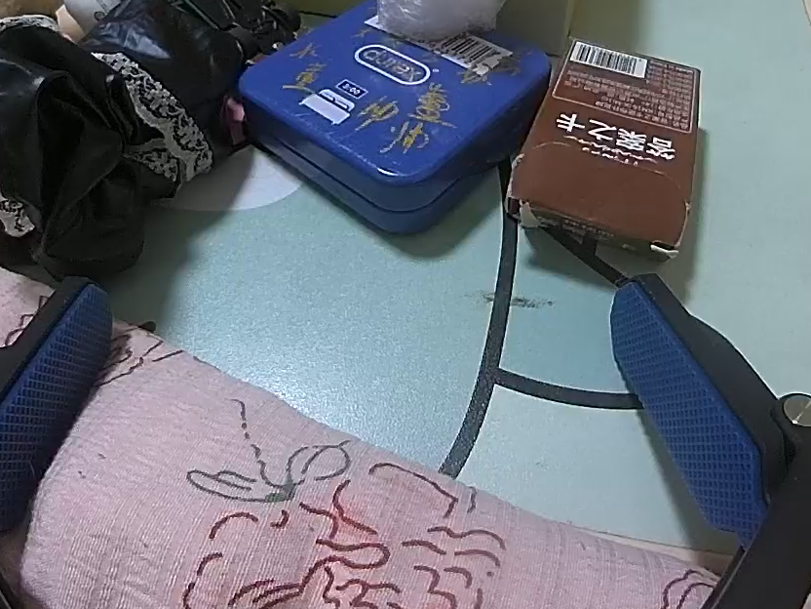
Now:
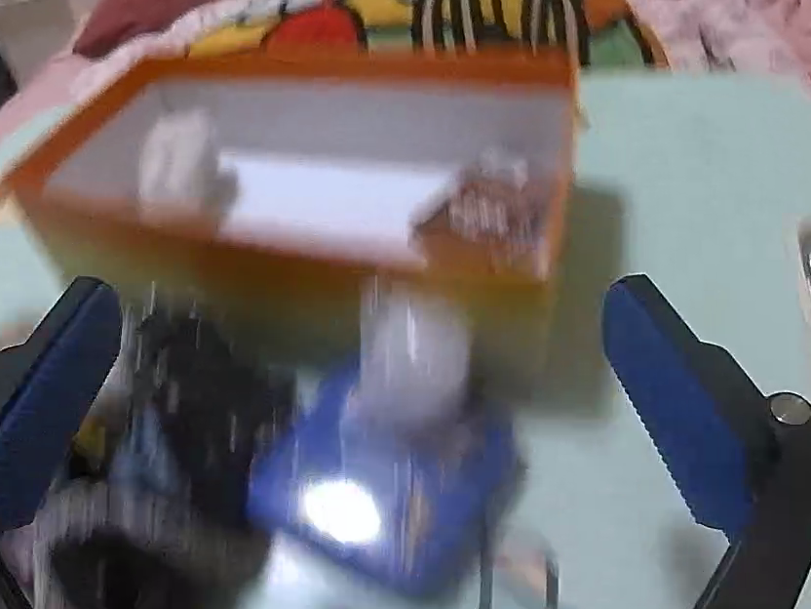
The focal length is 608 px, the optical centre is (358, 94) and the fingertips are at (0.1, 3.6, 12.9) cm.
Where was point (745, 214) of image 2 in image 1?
out of view
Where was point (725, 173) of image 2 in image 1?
out of view
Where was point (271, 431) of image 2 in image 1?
[271, 43]
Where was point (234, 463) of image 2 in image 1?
[227, 50]
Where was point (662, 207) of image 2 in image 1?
out of view
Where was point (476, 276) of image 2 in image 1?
out of view
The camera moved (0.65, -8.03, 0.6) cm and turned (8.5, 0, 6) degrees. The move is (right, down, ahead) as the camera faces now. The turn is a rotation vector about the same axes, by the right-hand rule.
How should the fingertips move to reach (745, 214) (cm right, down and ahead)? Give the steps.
In image 1: out of view, so can't triangulate
Depth by eye ≈ 20.2 cm
Right of the camera ≈ 15.3 cm
Down from the camera ≈ 4.7 cm
From the fingertips = (right, down, depth) - fingertips = (15.3, 4.7, 20.2) - (0.1, 3.6, 12.9) = (15.2, 1.1, 7.3) cm
Between the fingers? no
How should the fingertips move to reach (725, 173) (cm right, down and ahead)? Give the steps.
In image 1: out of view, so can't triangulate
Depth by eye ≈ 22.4 cm
Right of the camera ≈ 15.7 cm
Down from the camera ≈ 3.4 cm
From the fingertips = (right, down, depth) - fingertips = (15.7, 3.4, 22.4) - (0.1, 3.6, 12.9) = (15.6, -0.2, 9.5) cm
Between the fingers? no
